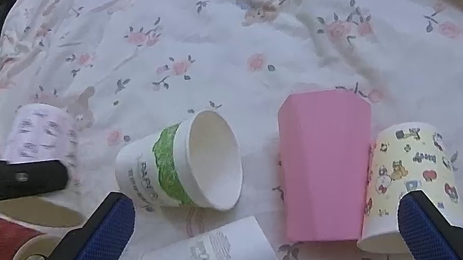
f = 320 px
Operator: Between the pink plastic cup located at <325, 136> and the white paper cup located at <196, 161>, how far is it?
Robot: 8 cm
